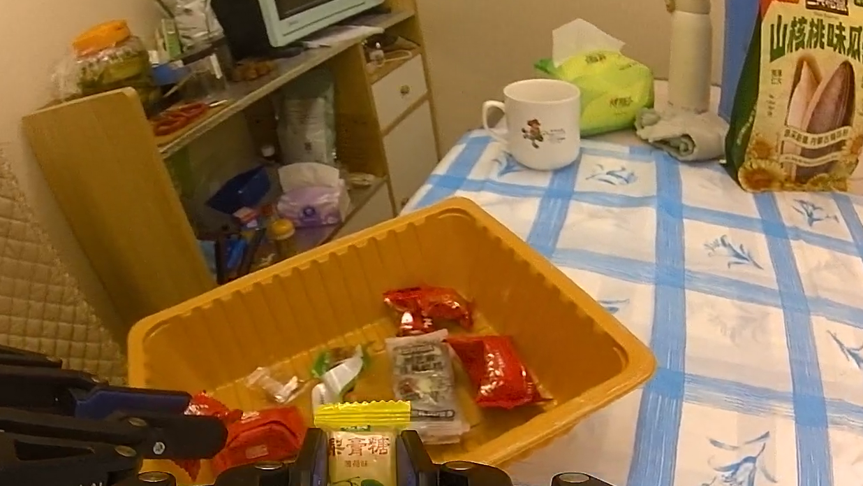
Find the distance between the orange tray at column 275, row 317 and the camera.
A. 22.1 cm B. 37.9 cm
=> B
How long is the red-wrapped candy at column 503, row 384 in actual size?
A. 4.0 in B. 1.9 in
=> B
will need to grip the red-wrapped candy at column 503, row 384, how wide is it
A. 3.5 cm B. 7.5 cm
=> A
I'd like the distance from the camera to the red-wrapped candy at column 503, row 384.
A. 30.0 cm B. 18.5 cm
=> A
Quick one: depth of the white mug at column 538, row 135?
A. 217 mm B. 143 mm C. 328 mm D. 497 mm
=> D
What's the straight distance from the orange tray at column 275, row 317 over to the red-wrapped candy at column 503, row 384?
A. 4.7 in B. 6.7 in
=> B
